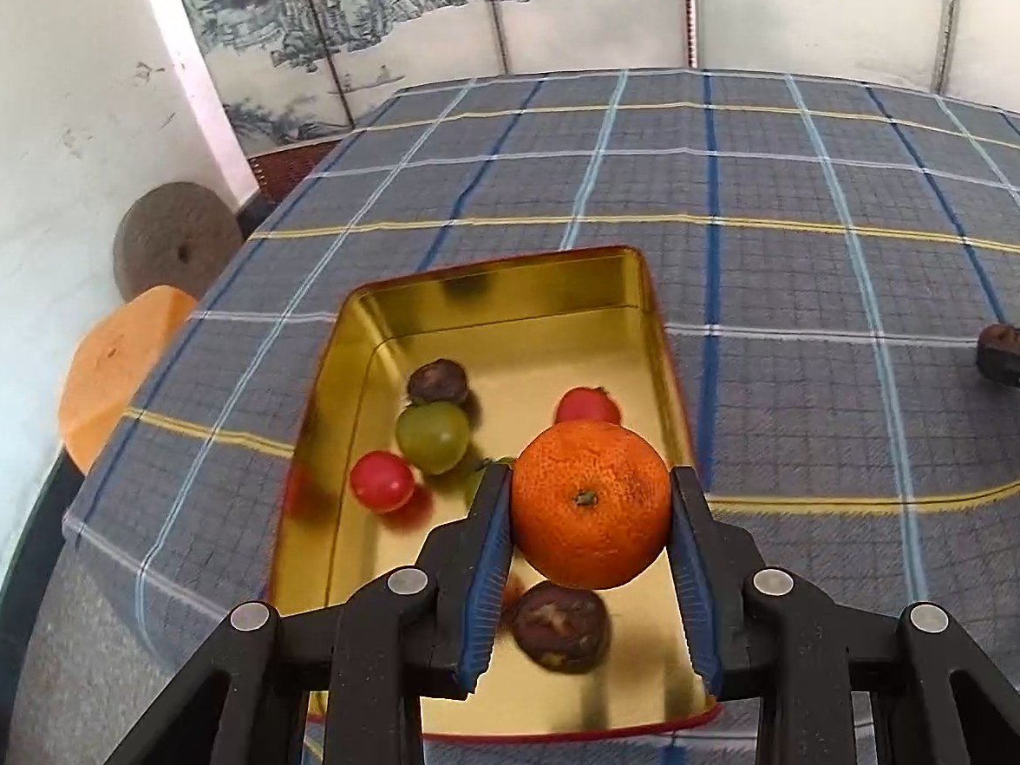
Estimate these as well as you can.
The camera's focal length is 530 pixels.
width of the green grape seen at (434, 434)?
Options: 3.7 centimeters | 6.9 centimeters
3.7 centimeters
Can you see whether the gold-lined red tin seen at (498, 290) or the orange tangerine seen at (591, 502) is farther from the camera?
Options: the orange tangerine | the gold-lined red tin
the gold-lined red tin
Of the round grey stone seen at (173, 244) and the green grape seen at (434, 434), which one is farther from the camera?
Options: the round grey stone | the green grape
the round grey stone
